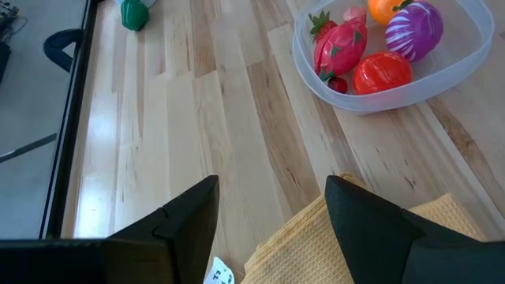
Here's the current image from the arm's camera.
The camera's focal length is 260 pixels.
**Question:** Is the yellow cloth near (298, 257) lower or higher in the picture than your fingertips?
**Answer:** lower

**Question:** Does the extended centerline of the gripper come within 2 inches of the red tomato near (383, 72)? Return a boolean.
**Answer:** false

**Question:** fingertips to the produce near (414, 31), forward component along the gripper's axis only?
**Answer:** around 6.8 inches

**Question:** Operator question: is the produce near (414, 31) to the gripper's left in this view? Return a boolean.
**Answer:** false

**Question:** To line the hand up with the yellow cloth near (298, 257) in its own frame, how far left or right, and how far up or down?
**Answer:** 1.1 inches to the right, 4.2 inches down

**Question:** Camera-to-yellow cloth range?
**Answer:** around 8.4 inches

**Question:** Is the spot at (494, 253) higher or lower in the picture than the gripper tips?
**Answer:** lower

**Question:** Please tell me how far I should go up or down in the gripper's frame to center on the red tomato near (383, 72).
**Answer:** 1.5 inches up

